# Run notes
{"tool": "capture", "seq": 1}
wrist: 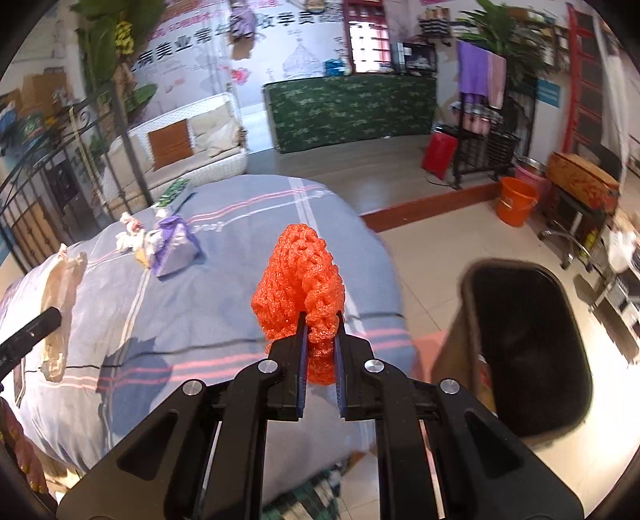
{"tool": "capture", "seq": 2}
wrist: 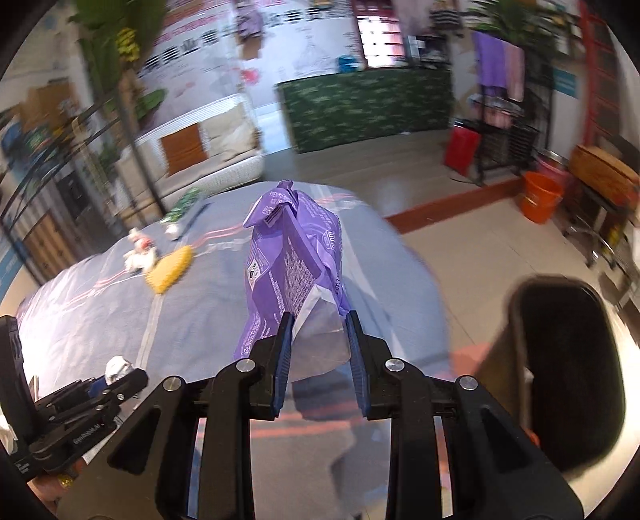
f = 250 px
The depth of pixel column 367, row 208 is 391 mm.
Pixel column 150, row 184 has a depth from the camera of 804 mm.
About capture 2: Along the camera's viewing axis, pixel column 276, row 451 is 153 mm out.
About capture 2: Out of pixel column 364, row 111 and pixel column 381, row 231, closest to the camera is pixel column 381, row 231.
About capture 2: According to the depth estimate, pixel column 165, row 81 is 1628 mm from the camera.
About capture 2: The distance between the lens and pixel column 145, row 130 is 1866 mm.
